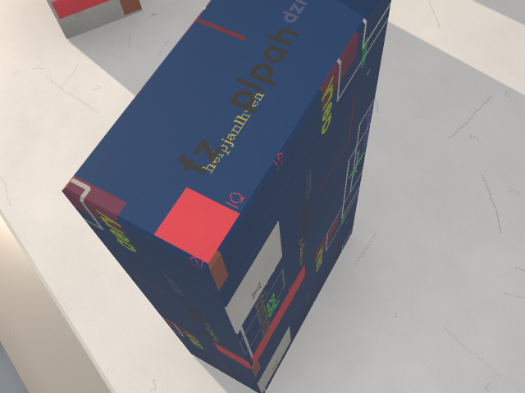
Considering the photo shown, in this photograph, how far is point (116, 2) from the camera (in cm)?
36.1

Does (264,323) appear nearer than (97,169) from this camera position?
No

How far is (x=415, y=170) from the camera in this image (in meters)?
0.313

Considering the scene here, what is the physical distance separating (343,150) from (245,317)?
6.0cm

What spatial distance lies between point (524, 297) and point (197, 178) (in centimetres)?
20.9

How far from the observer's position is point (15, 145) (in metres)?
0.337

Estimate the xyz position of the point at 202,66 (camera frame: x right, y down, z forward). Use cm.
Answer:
(-1.4, -3.1, 14.3)

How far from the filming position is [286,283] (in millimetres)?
201

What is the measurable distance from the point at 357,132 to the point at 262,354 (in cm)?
8.7

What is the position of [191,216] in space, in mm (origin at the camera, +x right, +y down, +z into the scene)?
(-15, 4, 125)

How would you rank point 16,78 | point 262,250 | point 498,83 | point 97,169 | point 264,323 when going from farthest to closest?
point 16,78
point 498,83
point 264,323
point 262,250
point 97,169

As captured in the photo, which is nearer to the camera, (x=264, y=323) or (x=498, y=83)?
(x=264, y=323)

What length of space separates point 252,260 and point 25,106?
251mm

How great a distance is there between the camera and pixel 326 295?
286 millimetres

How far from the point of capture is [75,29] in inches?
14.33

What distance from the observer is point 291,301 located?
0.741 feet

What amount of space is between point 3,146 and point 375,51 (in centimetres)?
24.3

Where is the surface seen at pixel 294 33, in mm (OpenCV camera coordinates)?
(8, -39, 145)

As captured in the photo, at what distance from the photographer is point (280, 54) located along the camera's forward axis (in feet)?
0.468

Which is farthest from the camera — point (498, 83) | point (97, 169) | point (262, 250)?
point (498, 83)

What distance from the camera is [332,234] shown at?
24.5 cm

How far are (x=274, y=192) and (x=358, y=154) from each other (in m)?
0.087
